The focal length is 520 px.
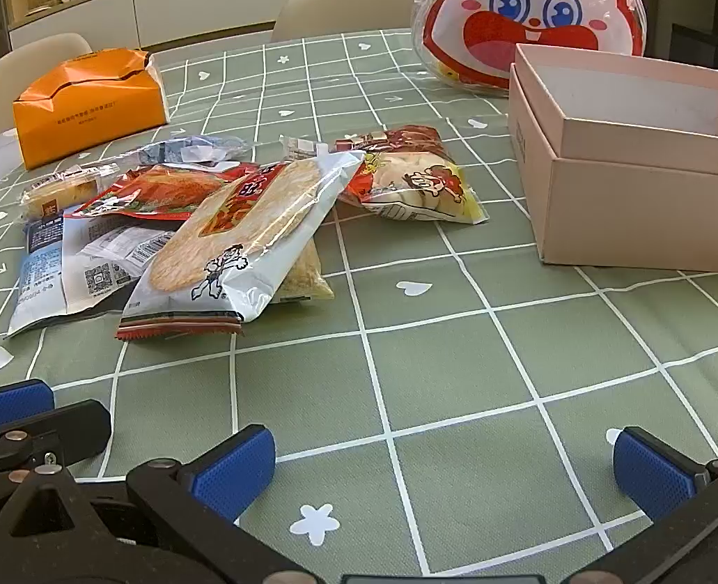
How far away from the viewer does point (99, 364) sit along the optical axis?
0.645ft

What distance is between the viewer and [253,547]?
0.212 ft

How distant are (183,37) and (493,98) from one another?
3.588ft

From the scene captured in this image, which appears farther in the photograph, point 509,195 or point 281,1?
point 281,1

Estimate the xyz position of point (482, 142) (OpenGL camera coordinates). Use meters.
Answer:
(0.084, 0.106, -0.349)

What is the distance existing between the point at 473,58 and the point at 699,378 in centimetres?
36.4

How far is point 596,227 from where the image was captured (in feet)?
0.674

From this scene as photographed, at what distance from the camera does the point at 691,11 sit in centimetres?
220.3

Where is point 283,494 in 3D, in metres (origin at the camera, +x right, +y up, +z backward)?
(-0.023, -0.059, -0.143)

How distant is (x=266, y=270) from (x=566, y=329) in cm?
11.2

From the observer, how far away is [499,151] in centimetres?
33.4

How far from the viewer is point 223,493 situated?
4.12 inches

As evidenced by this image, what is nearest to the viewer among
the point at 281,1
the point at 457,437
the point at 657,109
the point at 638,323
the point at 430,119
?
the point at 457,437

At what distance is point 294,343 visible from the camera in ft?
0.643

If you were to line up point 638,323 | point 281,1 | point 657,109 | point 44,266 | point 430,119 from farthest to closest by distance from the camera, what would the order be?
point 281,1, point 430,119, point 657,109, point 44,266, point 638,323

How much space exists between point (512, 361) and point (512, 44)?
1.140 feet

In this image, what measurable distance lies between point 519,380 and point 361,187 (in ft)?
0.430

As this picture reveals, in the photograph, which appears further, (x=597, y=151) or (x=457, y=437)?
(x=597, y=151)

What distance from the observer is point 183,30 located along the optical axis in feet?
3.922

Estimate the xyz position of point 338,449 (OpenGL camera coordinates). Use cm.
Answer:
(-0.7, -4.8, -15.5)

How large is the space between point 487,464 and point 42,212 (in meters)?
0.305

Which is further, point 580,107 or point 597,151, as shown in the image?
point 580,107

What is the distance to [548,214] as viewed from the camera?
207 millimetres
